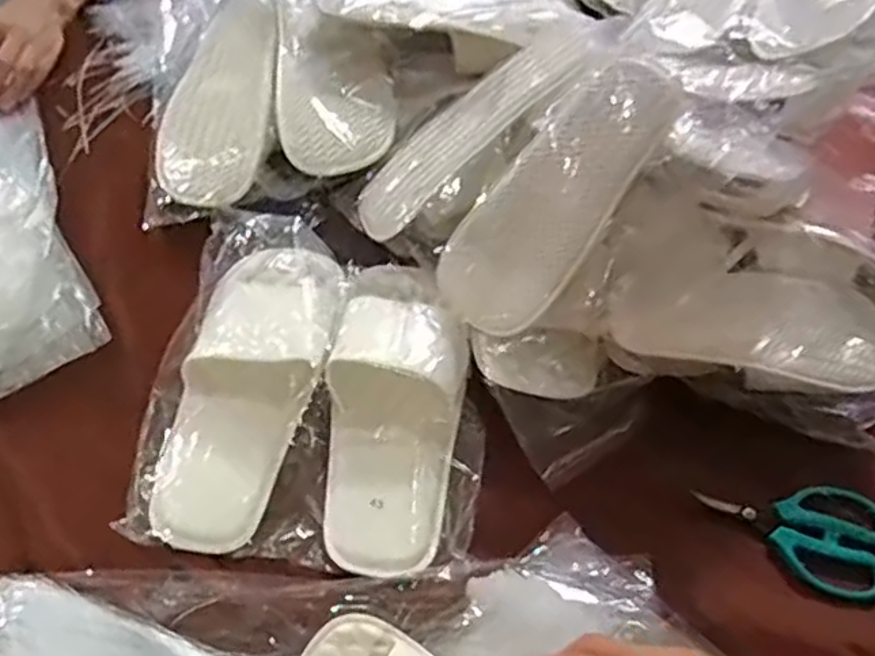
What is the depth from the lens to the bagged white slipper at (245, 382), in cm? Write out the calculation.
Opposite edges: (301, 247), (176, 548)
Actual span parallel to the image plane ≈ 26.0 cm
Span in pixels = √((301 - 176)² + (548 - 247)²) = 326 px
Focal length ≈ 790 px
Depth = focal length · actual span / span in pixels = 790 · 26.0 / 326 = 63.0 cm
